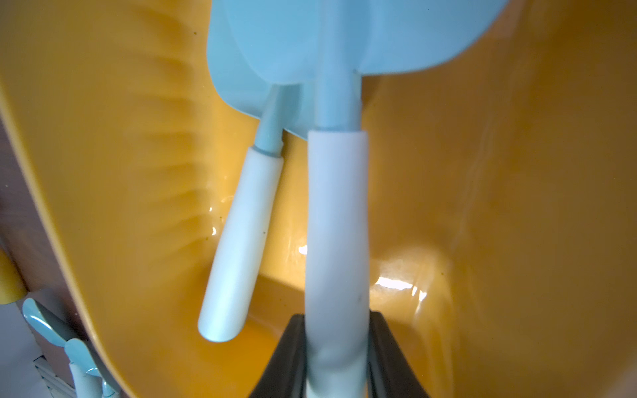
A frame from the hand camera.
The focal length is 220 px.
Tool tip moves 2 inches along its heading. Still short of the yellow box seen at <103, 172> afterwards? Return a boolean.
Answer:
False
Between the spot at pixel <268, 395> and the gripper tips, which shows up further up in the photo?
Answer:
The gripper tips
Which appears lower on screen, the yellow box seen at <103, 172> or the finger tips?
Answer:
The finger tips
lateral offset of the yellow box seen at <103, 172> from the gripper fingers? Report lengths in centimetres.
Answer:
Left: 9.1 centimetres
